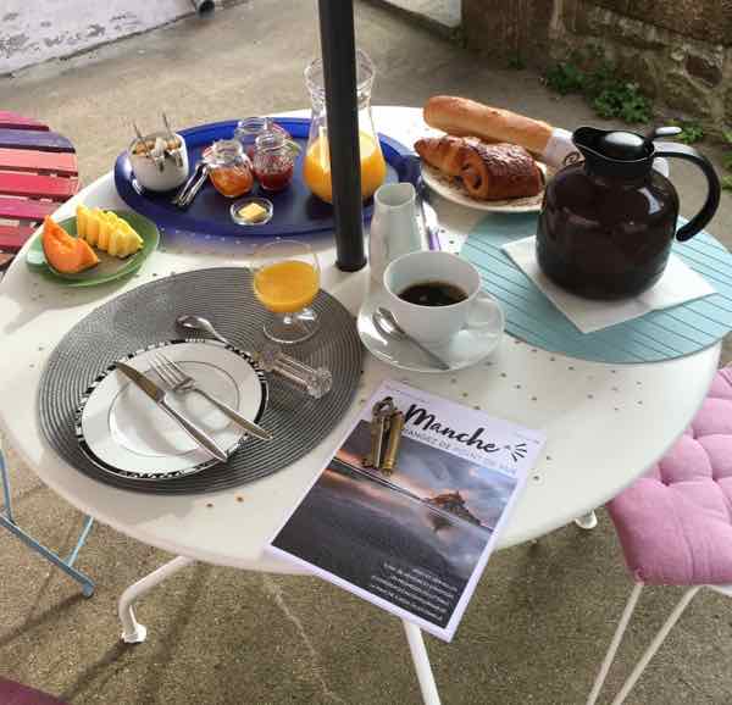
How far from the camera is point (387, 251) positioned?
3.47 ft

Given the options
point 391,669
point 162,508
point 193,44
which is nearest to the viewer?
point 162,508

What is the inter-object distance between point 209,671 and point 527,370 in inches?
37.1

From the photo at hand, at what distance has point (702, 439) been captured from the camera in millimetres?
1173

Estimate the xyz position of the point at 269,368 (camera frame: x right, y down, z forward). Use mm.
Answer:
(-130, 22, 969)

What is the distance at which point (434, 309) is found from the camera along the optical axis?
0.91 m

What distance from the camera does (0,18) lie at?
11.6 ft

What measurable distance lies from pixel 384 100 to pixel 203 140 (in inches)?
76.4

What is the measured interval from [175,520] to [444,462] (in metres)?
0.32

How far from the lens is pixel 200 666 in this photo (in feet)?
4.78

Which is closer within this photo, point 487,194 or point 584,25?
point 487,194

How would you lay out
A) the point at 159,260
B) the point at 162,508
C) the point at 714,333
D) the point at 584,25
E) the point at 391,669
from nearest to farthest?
the point at 162,508, the point at 714,333, the point at 159,260, the point at 391,669, the point at 584,25

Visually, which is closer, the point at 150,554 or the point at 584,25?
the point at 150,554

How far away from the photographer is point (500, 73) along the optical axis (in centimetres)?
337

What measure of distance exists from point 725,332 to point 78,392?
2.90 feet

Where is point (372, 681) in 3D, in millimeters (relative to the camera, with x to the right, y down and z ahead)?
(13, 646, 1421)

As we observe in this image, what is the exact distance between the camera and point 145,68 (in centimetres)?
361

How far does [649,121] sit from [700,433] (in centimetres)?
215

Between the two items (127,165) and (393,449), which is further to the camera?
(127,165)

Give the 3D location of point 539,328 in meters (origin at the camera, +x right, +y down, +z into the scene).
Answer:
(0.25, -0.03, 1.03)

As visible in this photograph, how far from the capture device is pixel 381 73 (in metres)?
3.43

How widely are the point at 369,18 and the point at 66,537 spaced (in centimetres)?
323

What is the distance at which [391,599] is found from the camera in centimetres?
75
